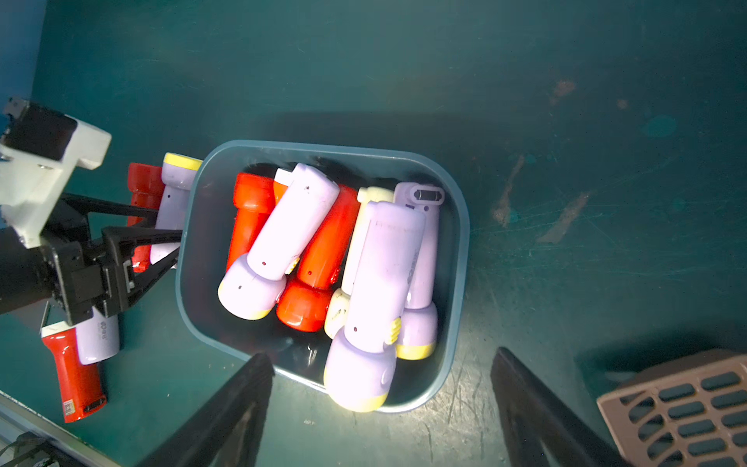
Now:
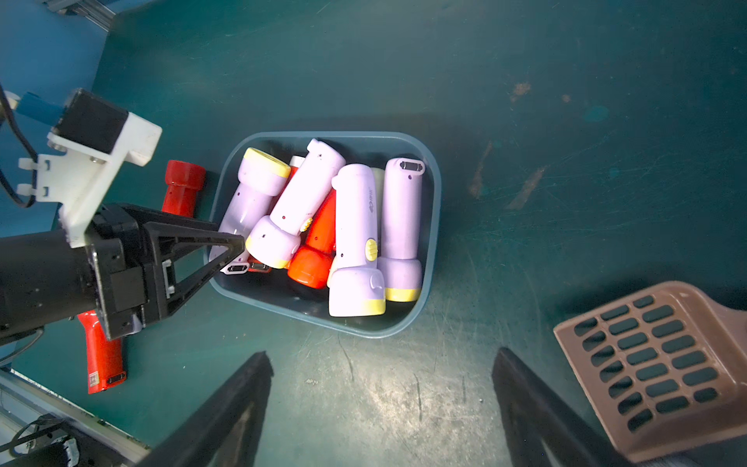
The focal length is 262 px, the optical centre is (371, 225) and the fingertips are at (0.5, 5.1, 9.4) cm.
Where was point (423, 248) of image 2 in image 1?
[440, 293]
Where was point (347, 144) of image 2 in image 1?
[345, 160]
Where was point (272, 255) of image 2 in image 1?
[251, 309]
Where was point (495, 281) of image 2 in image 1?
[522, 326]
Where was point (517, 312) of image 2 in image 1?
[548, 364]
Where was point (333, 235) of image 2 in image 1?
[331, 269]
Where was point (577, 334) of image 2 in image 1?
[624, 404]
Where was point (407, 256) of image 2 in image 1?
[421, 304]
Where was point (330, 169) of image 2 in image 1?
[320, 204]
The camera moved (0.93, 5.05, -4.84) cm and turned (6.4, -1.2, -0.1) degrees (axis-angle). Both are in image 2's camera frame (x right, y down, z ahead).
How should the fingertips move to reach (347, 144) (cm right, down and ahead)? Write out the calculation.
In image 1: (345, 160)
Lens distortion: small
Without the rotation = (345, 160) rotated by (-6.4, 1.2, 0.1) degrees = (351, 190)
Shift in y = 190 - 144 = 46 px
Pixels from centre = 190 - 225 = -35 px
Depth = (focal length * move down - pixels from centre * move ahead) / shift = (262 * 5.05 - (-35) * (-4.84)) / 46 = (1323.1 - 169.4) / 46 = 1153.7 / 46 = 25.1 cm
Right of the camera: about -2.3 cm
Down from the camera: about -7.3 cm
From the fingertips = (right, down, depth) - fingertips = (-2.3, -7.3, 25.1) - (0.5, 5.1, 9.4) = (-2.8, -12.4, 15.7) cm
Between the fingers? no
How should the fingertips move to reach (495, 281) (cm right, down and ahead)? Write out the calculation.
In image 1: (522, 326)
Lens distortion: small
Without the rotation = (522, 326) rotated by (-6.4, 1.2, 0.1) degrees = (537, 363)
Shift in y = 363 - 281 = 82 px
Pixels from centre = 363 - 225 = 138 px
Depth = (focal length * move down - pixels from centre * move ahead) / shift = (262 * 5.05 - 138 * (-4.84)) / 82 = (1323.1 - (-667.92)) / 82 = 1991.02 / 82 = 24.3 cm
Right of the camera: about 11.5 cm
Down from the camera: about 4.8 cm
From the fingertips = (right, down, depth) - fingertips = (11.5, 4.8, 24.3) - (0.5, 5.1, 9.4) = (11.0, -0.3, 14.9) cm
Between the fingers? no
